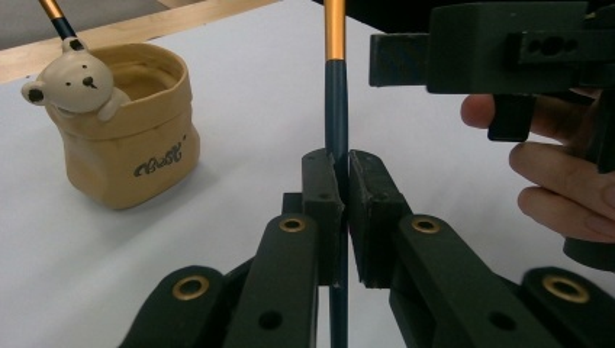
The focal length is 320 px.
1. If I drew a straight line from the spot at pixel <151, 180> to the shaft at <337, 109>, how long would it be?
151 mm
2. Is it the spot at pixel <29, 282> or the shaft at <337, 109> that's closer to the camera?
the shaft at <337, 109>
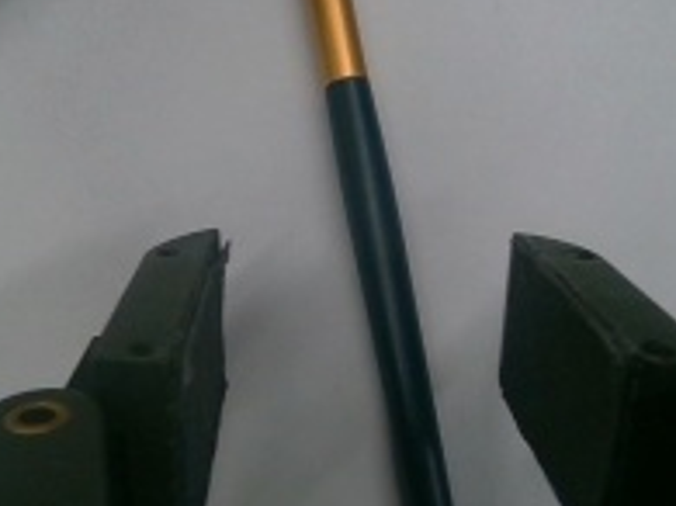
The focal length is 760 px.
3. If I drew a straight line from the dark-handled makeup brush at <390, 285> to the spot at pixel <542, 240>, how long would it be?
27 mm
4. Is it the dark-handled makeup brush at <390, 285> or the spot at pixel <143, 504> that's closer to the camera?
the spot at pixel <143, 504>
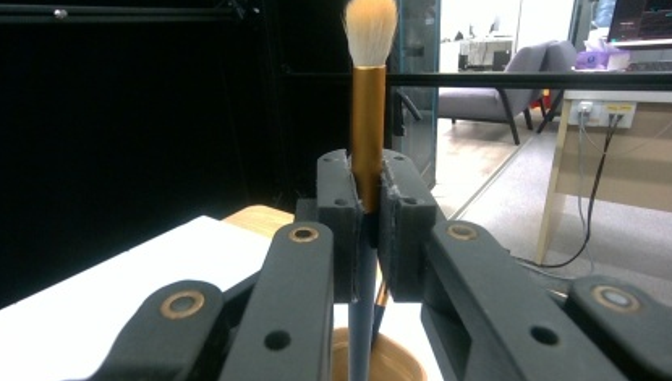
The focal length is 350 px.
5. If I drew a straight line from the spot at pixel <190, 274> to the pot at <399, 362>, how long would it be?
298 mm
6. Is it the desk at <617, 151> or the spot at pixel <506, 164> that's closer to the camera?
the desk at <617, 151>
